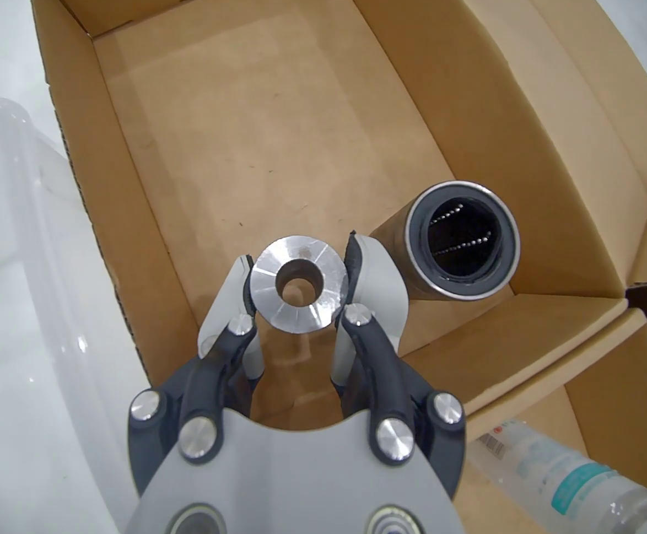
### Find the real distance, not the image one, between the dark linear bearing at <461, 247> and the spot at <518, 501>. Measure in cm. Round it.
13 centimetres

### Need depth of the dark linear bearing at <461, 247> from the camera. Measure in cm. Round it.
13 centimetres

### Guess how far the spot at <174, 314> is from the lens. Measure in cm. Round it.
14 centimetres

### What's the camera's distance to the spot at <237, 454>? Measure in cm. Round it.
6 centimetres

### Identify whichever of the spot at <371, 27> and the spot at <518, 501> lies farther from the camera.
the spot at <371, 27>

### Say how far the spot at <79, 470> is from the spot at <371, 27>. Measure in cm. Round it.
37 centimetres

